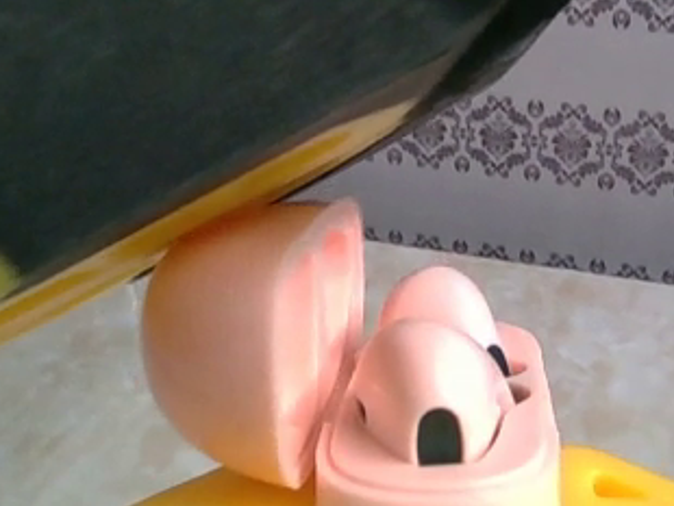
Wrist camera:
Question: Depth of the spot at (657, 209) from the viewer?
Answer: Around 65.6 cm

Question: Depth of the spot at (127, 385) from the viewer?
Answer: Around 54.7 cm

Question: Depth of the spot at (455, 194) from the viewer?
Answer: Around 72.1 cm

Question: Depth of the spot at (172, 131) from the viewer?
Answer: Around 5.5 cm

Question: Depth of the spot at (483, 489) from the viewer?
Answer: Around 6.3 cm

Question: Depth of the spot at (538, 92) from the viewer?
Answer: Around 64.8 cm

